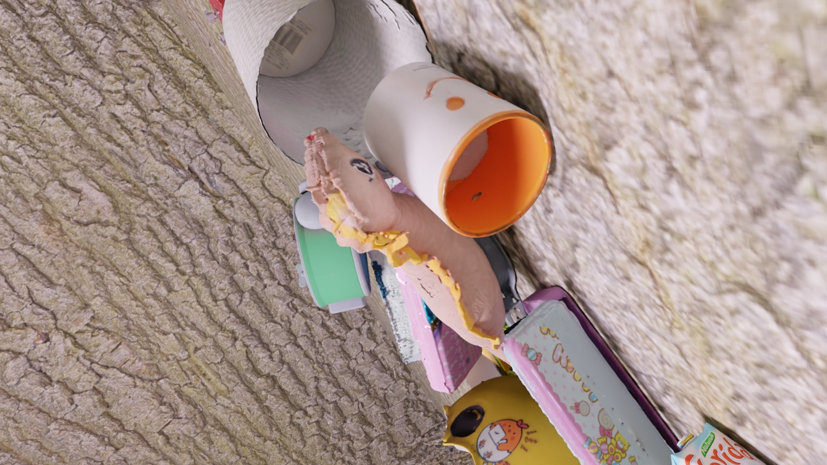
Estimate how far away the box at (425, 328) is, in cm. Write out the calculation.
Edges: (368, 253), (479, 360)
Physical size: about 16.4 cm
Size in pixels = sqrt((479 - 368)^2 + (360 - 253)^2) = 154 px
Focal length: about 590 px
Depth = focal length * physical size / size in pixels = 590 * 16.4 / 154 = 62.8 cm
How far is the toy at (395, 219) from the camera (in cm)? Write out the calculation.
Edges: (313, 131), (506, 360)
Physical size: about 22.8 cm
Size in pixels = sqrt((506 - 313)^2 + (360 - 131)^2) = 299 px
Depth = focal length * physical size / size in pixels = 590 * 22.8 / 299 = 45.0 cm
